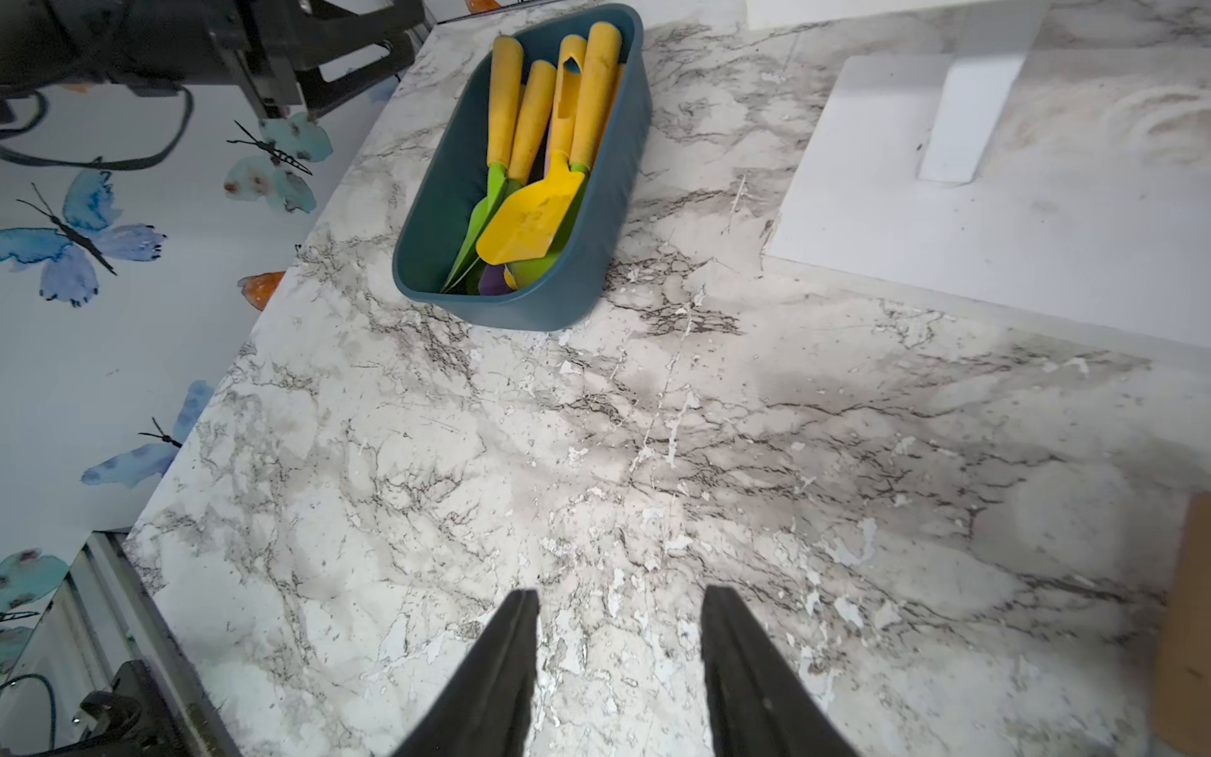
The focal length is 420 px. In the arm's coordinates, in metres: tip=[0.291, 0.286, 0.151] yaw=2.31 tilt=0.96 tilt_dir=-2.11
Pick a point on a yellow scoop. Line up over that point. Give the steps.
Yellow scoop: pixel (519, 234)
Where the gripper would land: (716, 603)
Gap right in the picture ≈ -0.110 m
Gap up in the picture ≈ 0.221 m
Picture right, in the arm's axes = (cos(yaw), sin(yaw)) = (cos(2.31), sin(2.31)) = (-0.674, 0.739)
Picture up, in the arm's axes = (-sin(yaw), cos(yaw)) = (-0.739, -0.674)
Move = gap right × picture right + gap up × picture up = -0.110 × (-0.674, 0.739) + 0.221 × (-0.739, -0.674) = (-0.089, -0.230) m
Goal = tip + move = (0.291, 0.286) + (-0.089, -0.230) = (0.202, 0.056) m
Length of the move = √((-0.089)² + (-0.230)²) = 0.247 m
Lined up to begin with (within 0.02 m)? 0.247 ≥ 0.02, so no
